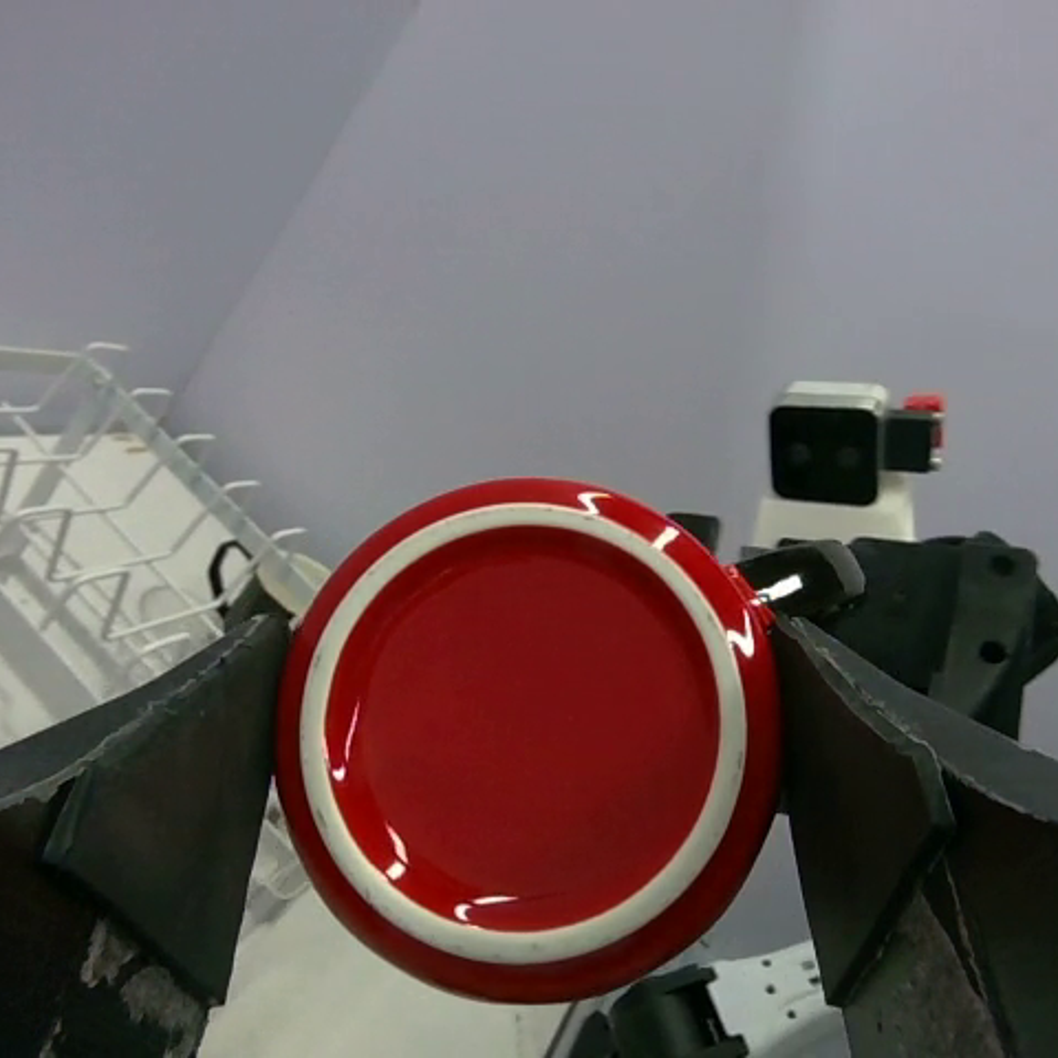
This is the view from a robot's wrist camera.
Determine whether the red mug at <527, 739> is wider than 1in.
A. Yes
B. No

A

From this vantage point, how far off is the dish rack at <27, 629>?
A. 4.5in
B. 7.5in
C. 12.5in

C

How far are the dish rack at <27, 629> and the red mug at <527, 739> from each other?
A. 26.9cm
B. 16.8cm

A

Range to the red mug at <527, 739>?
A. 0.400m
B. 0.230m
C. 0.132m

C

